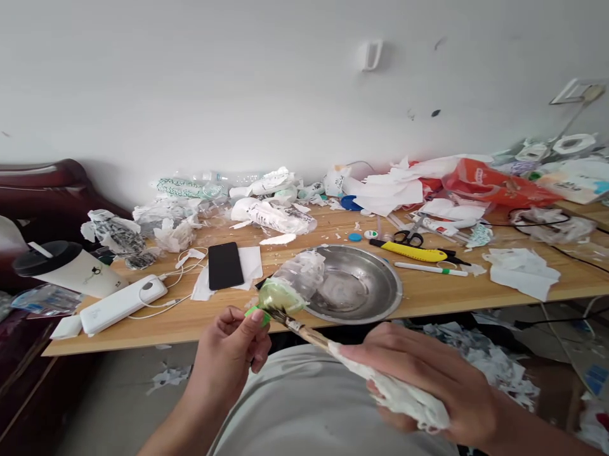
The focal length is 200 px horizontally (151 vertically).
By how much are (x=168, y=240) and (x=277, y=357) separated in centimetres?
39.8

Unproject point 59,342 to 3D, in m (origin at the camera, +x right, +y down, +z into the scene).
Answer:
(-0.441, 0.277, 0.302)

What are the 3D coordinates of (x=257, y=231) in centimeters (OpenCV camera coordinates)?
(-13.9, 1.3, 57.5)

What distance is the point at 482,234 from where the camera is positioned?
21.27 inches

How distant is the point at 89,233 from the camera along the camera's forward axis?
0.339m

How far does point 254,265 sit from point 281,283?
0.751ft

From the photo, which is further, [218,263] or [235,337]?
[218,263]

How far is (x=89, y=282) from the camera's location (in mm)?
324

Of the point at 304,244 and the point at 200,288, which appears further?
the point at 304,244

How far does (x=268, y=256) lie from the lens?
48.8 cm

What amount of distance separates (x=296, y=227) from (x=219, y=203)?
39.0 cm

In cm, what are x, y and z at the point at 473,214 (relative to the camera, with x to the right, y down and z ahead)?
(41.4, -4.6, 57.2)

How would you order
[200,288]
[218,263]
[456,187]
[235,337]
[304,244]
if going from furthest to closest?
[456,187] > [304,244] > [218,263] > [200,288] > [235,337]

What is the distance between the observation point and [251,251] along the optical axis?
50.0 centimetres

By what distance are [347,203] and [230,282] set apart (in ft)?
1.520

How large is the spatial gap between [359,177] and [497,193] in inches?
13.88

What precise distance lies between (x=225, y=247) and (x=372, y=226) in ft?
1.313

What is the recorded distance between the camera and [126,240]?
0.370m

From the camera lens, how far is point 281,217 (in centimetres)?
37.6

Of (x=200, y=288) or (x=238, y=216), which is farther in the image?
(x=238, y=216)

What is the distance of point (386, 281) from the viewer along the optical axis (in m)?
0.396

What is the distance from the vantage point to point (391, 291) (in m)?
0.369

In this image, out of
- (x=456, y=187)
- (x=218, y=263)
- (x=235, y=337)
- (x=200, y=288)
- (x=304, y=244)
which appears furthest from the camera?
(x=456, y=187)
